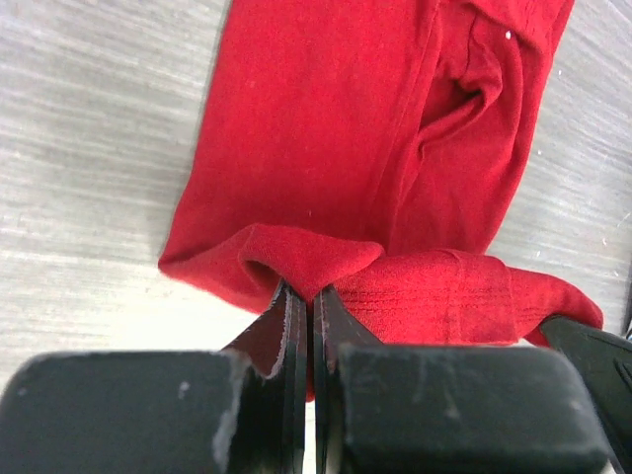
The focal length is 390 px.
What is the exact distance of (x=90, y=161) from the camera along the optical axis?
0.637ft

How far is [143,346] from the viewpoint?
0.23 m

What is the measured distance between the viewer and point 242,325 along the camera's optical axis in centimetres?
24.8

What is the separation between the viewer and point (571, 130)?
32.9 cm

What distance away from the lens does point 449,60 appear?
252mm

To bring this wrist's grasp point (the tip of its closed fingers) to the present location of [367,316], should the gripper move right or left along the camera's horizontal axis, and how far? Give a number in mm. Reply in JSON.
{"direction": "right", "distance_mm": 25}

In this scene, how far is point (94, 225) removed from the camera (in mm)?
201

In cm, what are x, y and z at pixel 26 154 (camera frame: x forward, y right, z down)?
(18.3, -13.9, -4.0)

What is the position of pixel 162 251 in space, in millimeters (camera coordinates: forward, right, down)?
(218, -87, 7)

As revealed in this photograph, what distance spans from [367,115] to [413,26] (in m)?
0.06

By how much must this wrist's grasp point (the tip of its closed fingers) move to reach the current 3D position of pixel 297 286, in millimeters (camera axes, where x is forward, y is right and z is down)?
(-20, -3, -2)

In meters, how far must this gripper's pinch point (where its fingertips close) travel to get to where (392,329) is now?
0.04

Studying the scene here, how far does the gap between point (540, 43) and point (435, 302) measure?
216mm

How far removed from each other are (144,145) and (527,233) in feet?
1.01

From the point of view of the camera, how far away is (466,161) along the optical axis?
10.90 inches

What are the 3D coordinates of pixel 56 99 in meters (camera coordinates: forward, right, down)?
(0.183, -0.124, -0.067)

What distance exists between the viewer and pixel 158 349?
0.23 meters

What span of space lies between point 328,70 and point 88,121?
131 millimetres

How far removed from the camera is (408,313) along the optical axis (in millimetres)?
167

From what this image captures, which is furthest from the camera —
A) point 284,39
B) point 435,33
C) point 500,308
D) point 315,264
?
point 435,33

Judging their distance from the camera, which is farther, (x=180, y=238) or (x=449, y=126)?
(x=449, y=126)

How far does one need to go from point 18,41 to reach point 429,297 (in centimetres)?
21.6

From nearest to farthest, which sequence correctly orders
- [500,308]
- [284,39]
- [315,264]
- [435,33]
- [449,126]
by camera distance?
[315,264]
[500,308]
[284,39]
[435,33]
[449,126]

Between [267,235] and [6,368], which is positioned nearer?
[267,235]

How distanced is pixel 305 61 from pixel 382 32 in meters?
0.05

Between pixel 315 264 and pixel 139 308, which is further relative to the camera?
pixel 139 308

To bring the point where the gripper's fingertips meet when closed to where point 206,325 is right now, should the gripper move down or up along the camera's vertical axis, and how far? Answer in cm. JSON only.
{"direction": "down", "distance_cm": 3.5}
